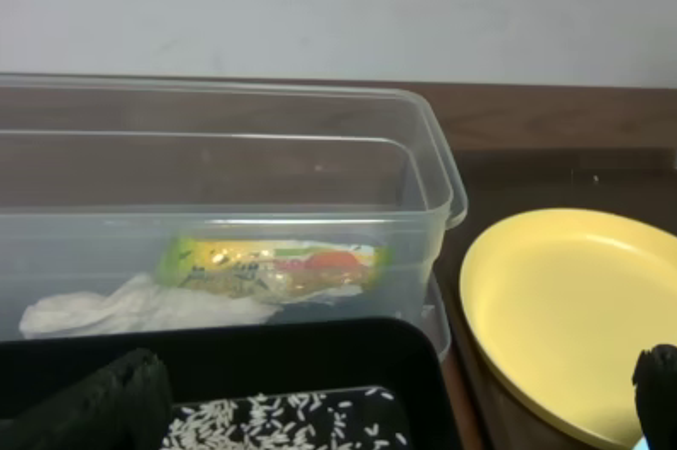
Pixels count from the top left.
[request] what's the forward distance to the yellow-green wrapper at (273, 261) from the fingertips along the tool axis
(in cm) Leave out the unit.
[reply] 17.4
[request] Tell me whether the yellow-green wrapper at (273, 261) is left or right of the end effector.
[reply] left
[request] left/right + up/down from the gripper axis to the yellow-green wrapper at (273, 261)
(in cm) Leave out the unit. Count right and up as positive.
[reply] (-6.6, -9.5)
